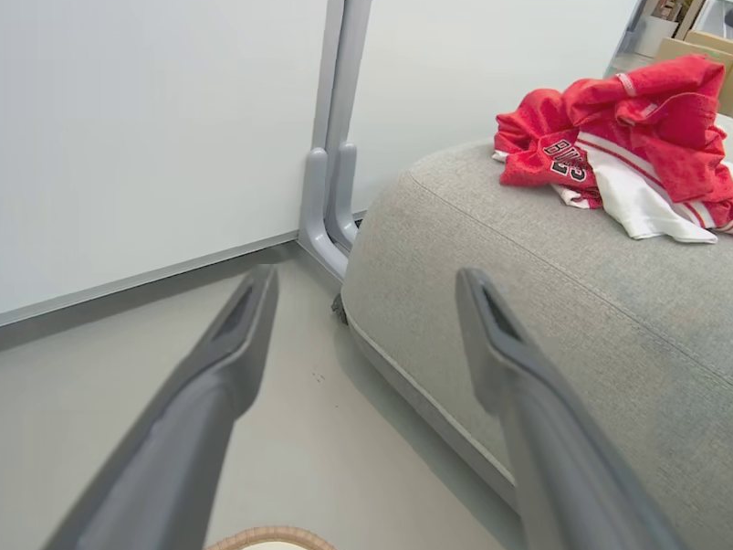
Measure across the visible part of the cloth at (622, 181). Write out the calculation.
Physical span: about 15.3 cm
Edges: (601, 79), (634, 237)
Span in the image = sqrt((634 - 601)^2 + (237 - 79)^2) = 161 px
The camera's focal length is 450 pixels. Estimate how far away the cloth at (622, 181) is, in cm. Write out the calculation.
Depth = focal length * physical span / span in the image = 450 * 15.3 / 161 = 42.8 cm
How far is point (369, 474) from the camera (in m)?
0.552
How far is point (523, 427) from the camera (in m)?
0.070
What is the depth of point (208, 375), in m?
0.073
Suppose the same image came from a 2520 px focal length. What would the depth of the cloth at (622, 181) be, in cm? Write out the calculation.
Depth = focal length * physical span / span in the image = 2520 * 15.3 / 161 = 239.5 cm
